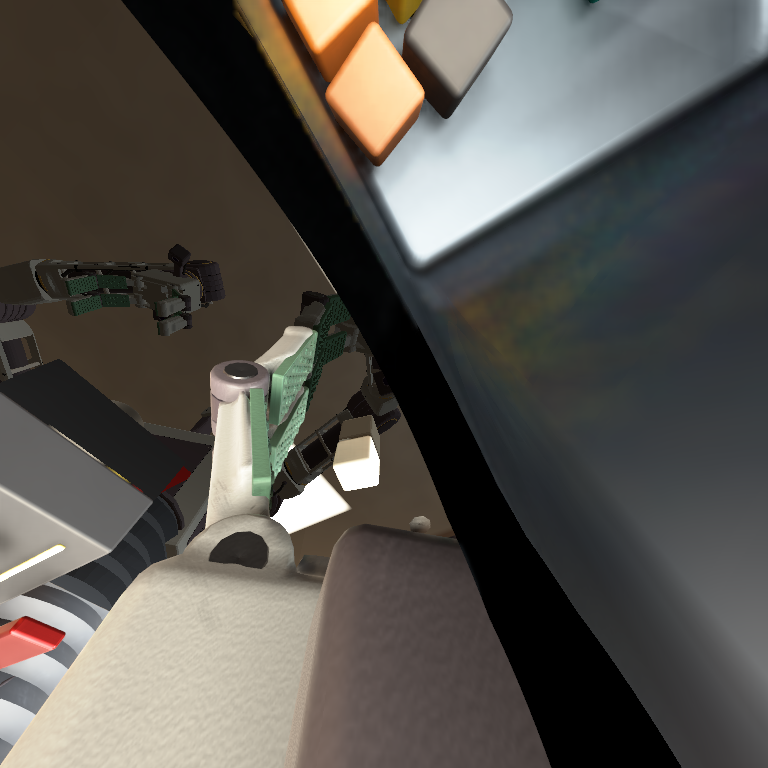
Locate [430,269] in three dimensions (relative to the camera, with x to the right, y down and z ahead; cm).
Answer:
(1.8, -4.4, 11.2)

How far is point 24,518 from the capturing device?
0.480 ft

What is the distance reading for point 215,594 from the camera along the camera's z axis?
3.7 centimetres

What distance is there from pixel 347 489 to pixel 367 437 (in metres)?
0.029

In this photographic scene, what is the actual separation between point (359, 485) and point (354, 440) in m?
0.024

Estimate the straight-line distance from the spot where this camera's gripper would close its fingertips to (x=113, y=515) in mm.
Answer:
171

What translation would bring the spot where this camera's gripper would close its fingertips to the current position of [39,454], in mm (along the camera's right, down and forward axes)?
(-179, 25, 17)

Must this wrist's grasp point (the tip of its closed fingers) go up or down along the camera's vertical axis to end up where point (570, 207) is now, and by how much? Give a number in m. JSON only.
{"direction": "up", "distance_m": 0.060}

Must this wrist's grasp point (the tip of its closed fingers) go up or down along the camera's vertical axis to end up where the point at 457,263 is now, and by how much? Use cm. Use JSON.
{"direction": "up", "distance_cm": 5.2}

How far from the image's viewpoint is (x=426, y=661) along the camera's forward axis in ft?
0.066

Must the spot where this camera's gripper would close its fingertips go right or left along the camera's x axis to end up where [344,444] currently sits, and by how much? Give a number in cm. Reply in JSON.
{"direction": "left", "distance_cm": 2.1}

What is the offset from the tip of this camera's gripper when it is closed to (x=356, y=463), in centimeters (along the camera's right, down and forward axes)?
(-1.3, 2.8, 1.1)

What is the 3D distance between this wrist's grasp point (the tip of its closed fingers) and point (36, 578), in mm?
232

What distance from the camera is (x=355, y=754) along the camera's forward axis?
0.016 metres

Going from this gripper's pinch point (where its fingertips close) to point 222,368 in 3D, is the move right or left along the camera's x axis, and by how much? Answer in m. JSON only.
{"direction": "left", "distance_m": 0.046}

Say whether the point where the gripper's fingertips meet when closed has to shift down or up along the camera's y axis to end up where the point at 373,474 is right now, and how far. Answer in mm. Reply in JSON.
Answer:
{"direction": "down", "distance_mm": 35}

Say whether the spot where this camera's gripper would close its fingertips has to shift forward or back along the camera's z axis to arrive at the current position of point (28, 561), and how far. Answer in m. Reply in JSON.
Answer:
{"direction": "forward", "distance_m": 0.026}

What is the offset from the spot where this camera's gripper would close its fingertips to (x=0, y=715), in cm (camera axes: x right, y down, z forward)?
(-38.9, 32.5, 16.2)

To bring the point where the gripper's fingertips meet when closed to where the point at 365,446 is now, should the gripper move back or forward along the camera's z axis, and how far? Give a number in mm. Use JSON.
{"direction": "forward", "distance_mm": 19}

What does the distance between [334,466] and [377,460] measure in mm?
26
